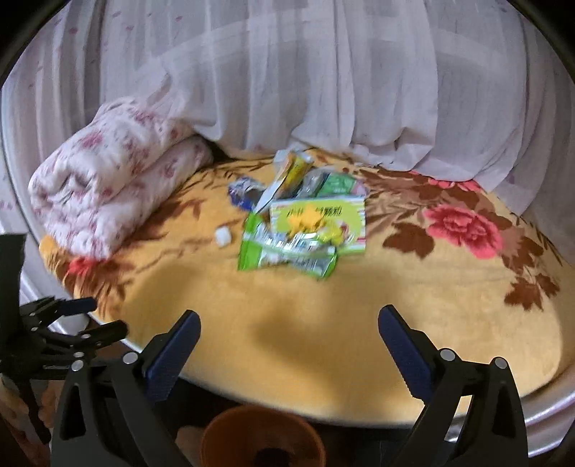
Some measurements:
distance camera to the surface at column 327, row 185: 402 millimeters
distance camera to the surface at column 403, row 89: 403 millimeters
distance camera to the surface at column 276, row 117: 550 millimeters
